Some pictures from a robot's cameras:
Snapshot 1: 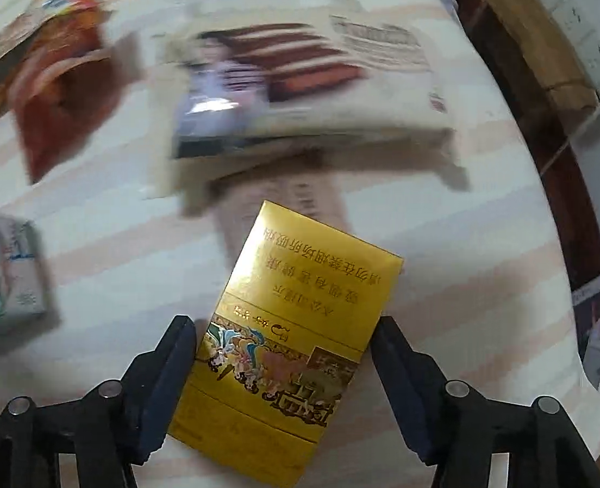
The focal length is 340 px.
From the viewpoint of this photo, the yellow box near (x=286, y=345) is 0.120 m away.
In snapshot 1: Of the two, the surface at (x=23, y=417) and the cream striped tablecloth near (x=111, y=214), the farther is the cream striped tablecloth near (x=111, y=214).
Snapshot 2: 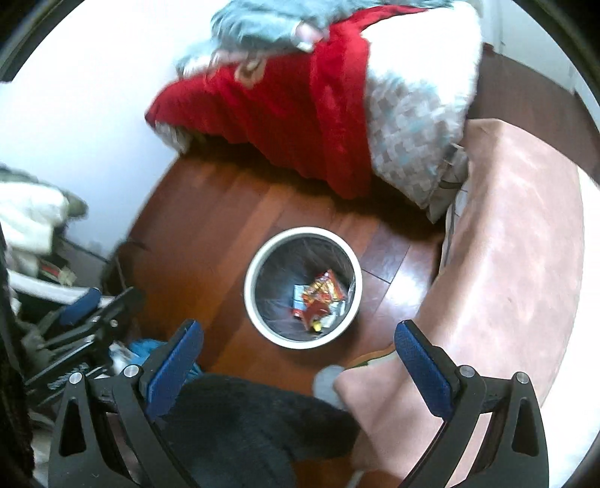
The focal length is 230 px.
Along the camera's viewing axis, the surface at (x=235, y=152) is 1.163 m out.
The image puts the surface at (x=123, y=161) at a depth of 1.041 m.
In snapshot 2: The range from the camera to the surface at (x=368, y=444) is 0.188 m.
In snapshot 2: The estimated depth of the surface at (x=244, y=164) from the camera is 1.093 m.
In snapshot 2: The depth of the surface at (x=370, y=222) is 0.741 m.
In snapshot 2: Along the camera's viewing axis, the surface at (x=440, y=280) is 0.301 m out.
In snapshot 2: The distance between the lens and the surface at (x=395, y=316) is 0.612 m.
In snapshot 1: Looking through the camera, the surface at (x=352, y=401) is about 0.129 m away.
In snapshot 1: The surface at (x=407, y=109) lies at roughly 0.116 m from the camera.
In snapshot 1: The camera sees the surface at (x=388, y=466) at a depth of 0.127 m.
